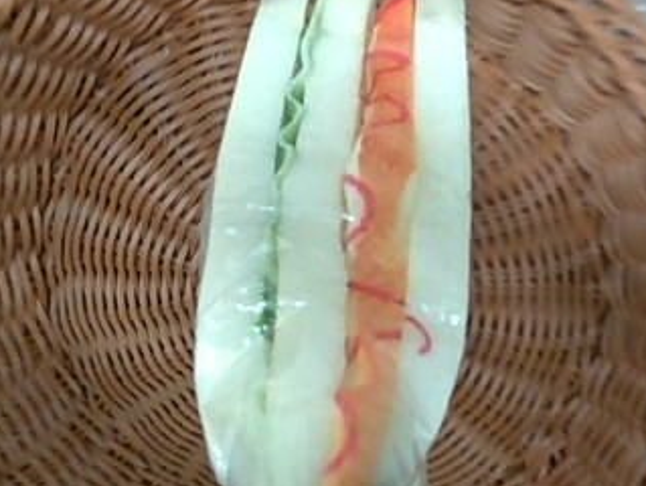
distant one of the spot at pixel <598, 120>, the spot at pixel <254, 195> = spot at pixel <598, 120>
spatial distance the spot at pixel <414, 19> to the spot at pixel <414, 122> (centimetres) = 2.6
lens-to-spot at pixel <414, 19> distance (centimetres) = 15.6
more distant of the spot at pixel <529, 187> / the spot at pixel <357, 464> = spot at pixel <529, 187>
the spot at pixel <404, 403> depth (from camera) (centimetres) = 12.5
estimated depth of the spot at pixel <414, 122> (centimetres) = 14.4
